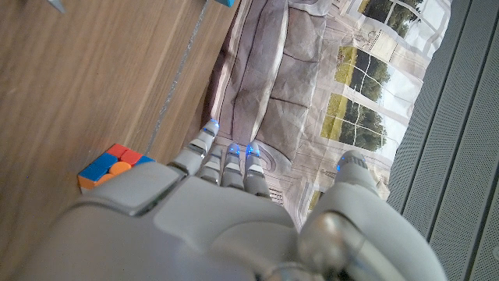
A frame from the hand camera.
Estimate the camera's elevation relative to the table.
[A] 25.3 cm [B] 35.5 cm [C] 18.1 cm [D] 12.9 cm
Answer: [D] 12.9 cm
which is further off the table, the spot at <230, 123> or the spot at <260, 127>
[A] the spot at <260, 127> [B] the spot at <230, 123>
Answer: [A] the spot at <260, 127>
